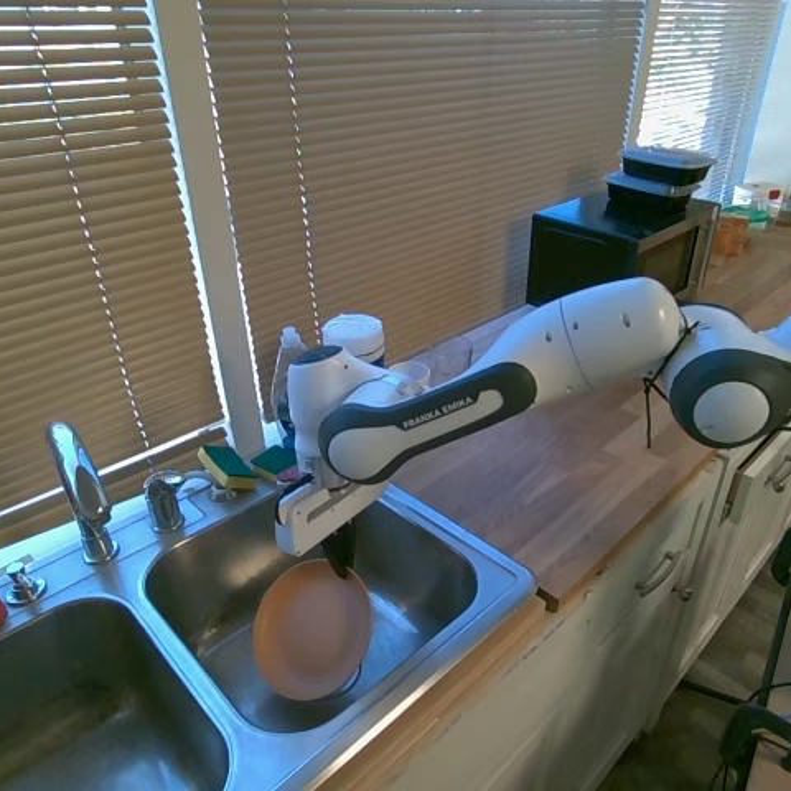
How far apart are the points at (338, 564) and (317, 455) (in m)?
0.197
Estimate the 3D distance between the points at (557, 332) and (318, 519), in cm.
40.7
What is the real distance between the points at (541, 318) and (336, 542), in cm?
44.0
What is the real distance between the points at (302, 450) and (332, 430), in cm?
13.0
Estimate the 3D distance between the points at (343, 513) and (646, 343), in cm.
47.0
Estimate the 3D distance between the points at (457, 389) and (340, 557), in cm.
37.1
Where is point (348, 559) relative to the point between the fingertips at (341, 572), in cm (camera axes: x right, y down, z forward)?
1.1, -2.3, -1.3
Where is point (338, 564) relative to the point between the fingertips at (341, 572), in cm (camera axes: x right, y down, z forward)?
-0.2, -1.8, -2.3
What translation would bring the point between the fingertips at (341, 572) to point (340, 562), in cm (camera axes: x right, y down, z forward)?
0.0, -2.2, -2.8
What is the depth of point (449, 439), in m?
0.738
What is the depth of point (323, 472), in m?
0.871
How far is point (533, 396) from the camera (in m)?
0.722
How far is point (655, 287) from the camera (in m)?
0.699
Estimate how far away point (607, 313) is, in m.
0.701
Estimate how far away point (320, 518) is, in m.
0.894
